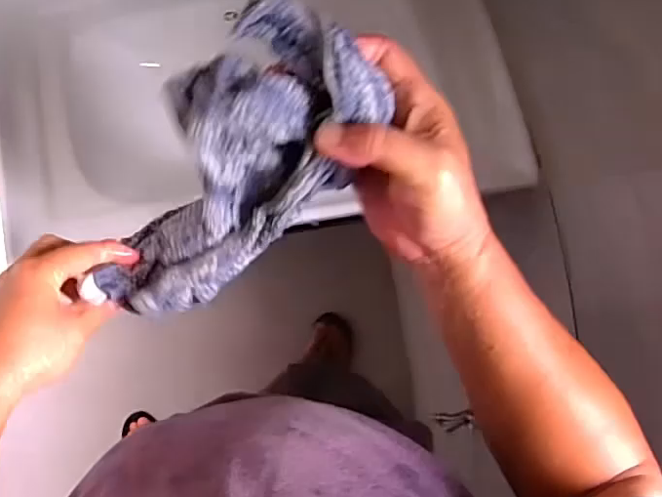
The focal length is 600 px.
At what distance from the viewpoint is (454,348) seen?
389mm

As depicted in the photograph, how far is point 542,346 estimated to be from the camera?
0.366m

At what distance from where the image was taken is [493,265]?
1.205 ft

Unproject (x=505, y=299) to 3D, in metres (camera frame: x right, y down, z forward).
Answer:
(0.111, 0.029, 0.366)

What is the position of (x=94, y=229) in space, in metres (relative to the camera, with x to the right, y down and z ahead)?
(-0.256, -0.022, 0.618)

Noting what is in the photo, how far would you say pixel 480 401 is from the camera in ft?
1.276

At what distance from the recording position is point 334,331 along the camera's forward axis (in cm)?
135.9

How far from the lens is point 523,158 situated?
68.7 centimetres

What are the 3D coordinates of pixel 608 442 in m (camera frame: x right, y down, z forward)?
(0.194, 0.118, 0.357)

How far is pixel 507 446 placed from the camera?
384 mm

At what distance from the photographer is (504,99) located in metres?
0.692

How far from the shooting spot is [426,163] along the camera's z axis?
1.047ft
